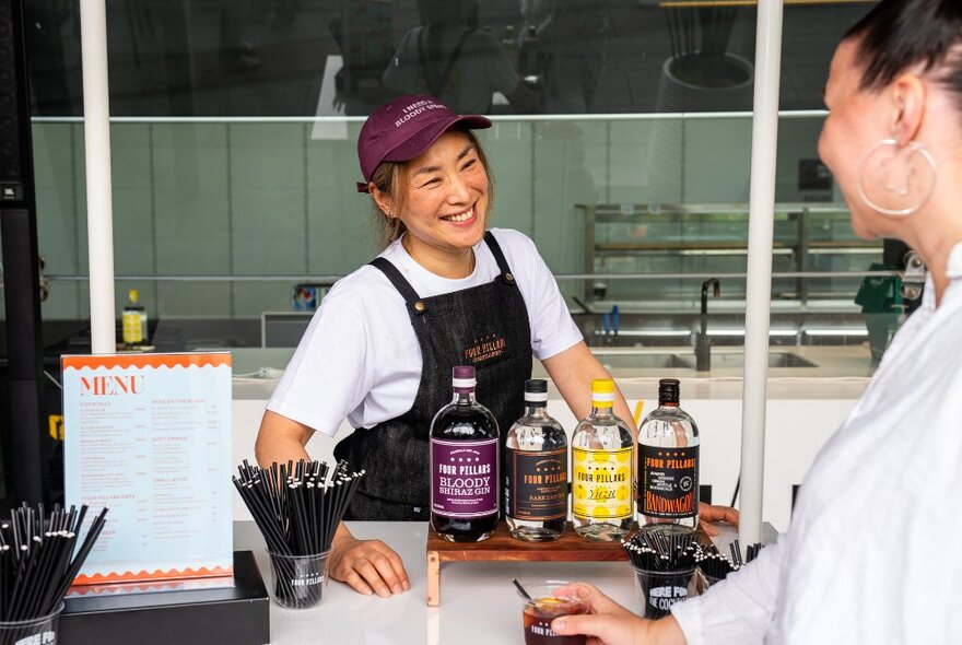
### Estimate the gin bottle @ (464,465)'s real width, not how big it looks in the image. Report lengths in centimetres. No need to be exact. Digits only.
8

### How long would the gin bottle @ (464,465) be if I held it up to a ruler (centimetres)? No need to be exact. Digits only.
22

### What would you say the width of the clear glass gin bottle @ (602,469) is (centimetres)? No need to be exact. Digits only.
8

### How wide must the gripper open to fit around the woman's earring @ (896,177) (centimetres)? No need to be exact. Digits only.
7

